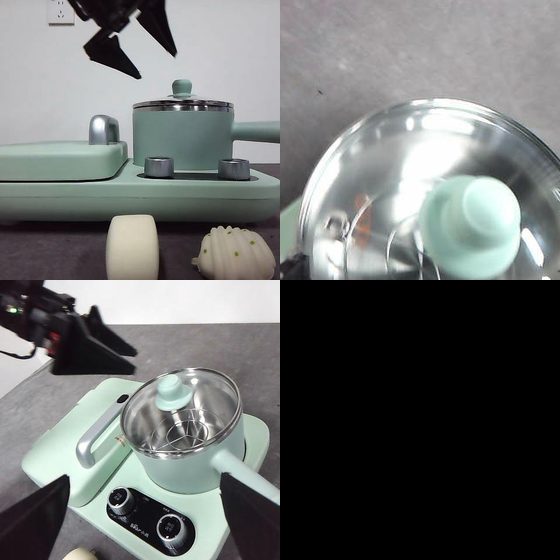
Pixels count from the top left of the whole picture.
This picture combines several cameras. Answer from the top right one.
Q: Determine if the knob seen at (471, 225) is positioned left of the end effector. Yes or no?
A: No.
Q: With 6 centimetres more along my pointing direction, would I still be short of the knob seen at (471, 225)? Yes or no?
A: No.
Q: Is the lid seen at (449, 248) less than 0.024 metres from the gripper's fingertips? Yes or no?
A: No.
